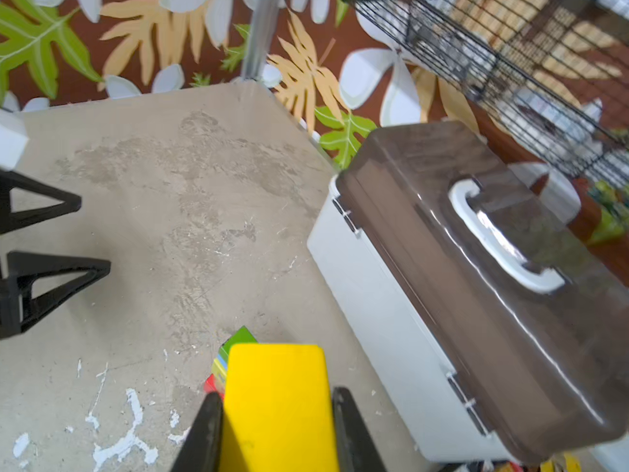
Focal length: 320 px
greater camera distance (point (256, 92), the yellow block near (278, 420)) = point (256, 92)
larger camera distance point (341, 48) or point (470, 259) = point (341, 48)
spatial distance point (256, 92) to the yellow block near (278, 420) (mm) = 743
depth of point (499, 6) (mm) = 443
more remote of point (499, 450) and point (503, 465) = point (503, 465)
